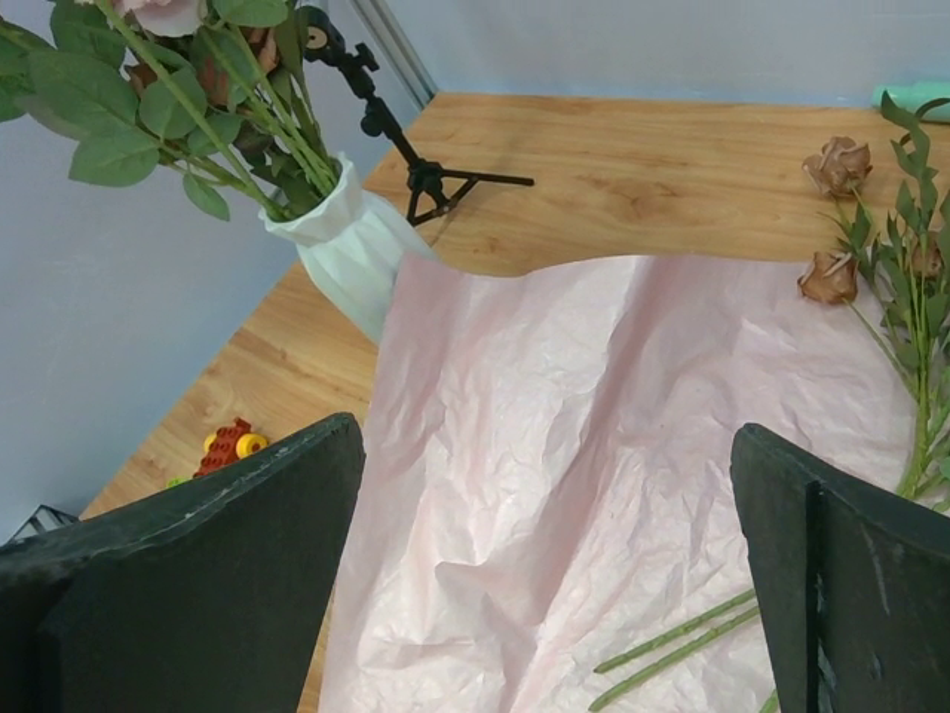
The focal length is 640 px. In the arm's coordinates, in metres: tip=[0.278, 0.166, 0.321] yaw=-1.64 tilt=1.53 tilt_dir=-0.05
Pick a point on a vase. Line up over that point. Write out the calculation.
Vase: at (349, 239)
Going straight down, the gripper lands at: (740, 676)
Gap right in the picture ≈ -0.180 m
Gap up in the picture ≈ 0.228 m
Picture right, in the arm's axes = (cos(yaw), sin(yaw)) = (cos(-1.64), sin(-1.64)) = (-0.069, -0.998)
Picture up, in the arm's axes = (-sin(yaw), cos(yaw)) = (0.998, -0.069)
Move = gap right × picture right + gap up × picture up = -0.180 × (-0.069, -0.998) + 0.228 × (0.998, -0.069) = (0.240, 0.164) m
Goal = tip + move = (0.278, 0.166) + (0.240, 0.164) = (0.518, 0.330) m
Length of the move = √(0.240² + 0.164²) = 0.291 m
Lined up already (within 0.02 m)? 0.291 ≥ 0.02, so no
